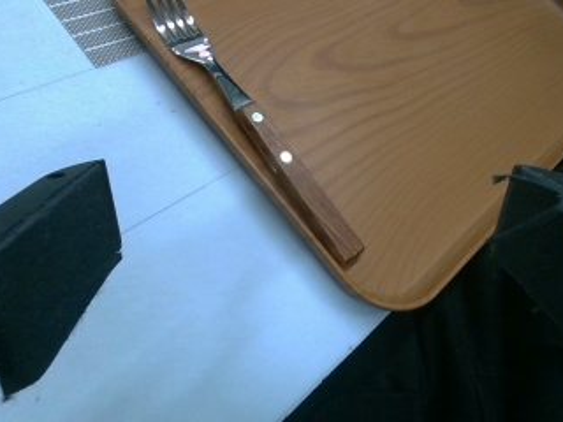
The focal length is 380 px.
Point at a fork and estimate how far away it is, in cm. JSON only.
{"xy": [176, 29], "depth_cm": 22.5}
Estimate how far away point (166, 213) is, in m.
0.184
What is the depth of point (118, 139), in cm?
19.4
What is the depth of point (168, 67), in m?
0.212
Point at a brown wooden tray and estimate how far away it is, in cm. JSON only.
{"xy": [417, 92], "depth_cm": 26.1}
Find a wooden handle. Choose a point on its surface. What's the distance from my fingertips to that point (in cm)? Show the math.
Where the fingertips would meet: pixel (296, 194), depth ≈ 10.8 cm
Wooden handle: pixel (319, 213), depth ≈ 19.4 cm
Ahead = object depth − fingertip depth = 19.4 − 10.8 = 8.6 cm
Right of the fingertips ≈ 1.5 cm
Down from the fingertips ≈ 0.6 cm
Distance = √(ahead² + right² + down²) = √(8.6² + 1.5² + 0.6²) = 8.8 cm
